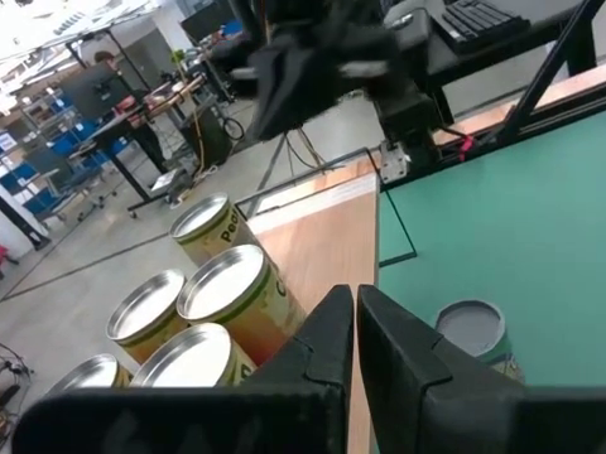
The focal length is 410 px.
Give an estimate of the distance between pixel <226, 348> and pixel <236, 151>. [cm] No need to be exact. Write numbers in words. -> Four hundred fifty-three centimetres.
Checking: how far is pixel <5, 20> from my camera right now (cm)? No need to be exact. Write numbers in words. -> Four hundred seventy-one centimetres.
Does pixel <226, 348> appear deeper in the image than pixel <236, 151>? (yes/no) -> No.
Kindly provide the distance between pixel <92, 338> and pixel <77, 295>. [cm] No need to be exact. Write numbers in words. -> Ninety-six centimetres.
